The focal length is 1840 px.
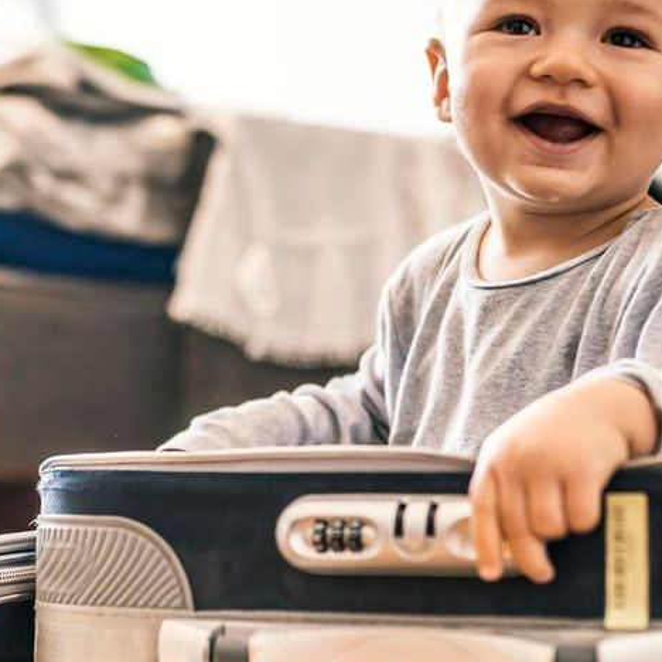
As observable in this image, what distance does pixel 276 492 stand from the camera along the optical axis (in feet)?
2.52

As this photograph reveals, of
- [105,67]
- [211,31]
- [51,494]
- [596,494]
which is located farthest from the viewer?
[211,31]

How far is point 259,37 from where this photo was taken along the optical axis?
3.48 m

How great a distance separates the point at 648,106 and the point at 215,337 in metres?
1.17

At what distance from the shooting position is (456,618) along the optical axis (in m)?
0.74

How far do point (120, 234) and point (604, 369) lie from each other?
4.31 feet

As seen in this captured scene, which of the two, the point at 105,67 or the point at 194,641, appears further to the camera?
the point at 105,67

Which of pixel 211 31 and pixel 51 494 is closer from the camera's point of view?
pixel 51 494

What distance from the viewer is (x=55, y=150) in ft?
6.50

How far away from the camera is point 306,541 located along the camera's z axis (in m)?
0.76

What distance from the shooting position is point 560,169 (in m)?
0.92

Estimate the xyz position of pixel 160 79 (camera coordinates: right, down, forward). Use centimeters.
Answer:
(-36, -52, 381)

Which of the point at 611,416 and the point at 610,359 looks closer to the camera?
the point at 611,416

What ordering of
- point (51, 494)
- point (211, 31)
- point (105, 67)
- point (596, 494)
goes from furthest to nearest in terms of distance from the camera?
point (211, 31)
point (105, 67)
point (51, 494)
point (596, 494)

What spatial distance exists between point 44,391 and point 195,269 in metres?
0.21

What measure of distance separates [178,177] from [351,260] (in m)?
0.22

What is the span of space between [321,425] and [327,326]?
1.03 m

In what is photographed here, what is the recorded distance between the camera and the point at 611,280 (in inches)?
35.9

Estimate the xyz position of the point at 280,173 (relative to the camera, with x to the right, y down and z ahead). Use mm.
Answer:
(-57, -180, 2095)

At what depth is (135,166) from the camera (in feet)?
6.71

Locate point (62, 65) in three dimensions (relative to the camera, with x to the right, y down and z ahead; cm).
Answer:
(-30, -30, 204)

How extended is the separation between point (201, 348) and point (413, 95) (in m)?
1.07

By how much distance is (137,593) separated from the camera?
0.80m
